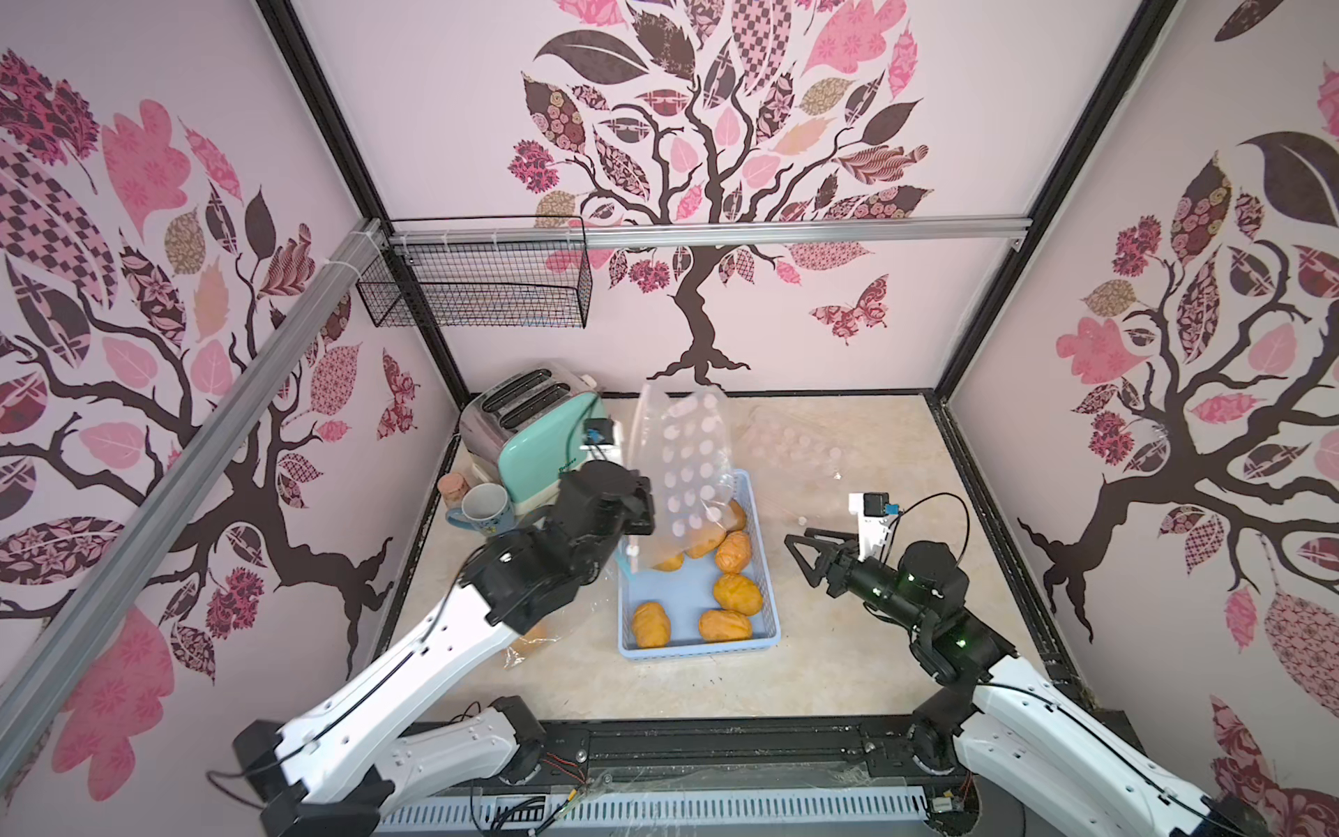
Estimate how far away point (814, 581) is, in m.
0.677
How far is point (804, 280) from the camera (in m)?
1.062
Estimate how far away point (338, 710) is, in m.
0.399
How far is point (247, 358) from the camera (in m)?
0.655
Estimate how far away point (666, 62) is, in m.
0.750
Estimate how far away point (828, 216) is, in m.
0.945
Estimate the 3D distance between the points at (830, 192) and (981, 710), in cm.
82.8
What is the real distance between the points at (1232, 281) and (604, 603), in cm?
95.3
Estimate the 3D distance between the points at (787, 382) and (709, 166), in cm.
54.2
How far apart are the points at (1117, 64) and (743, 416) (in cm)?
83.2
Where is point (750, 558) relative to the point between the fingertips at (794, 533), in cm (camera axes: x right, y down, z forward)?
-4.1, 8.0, 19.0
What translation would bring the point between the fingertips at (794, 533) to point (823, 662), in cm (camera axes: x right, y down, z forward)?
6.9, 23.2, 9.3
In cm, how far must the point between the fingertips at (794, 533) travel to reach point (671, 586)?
27.5
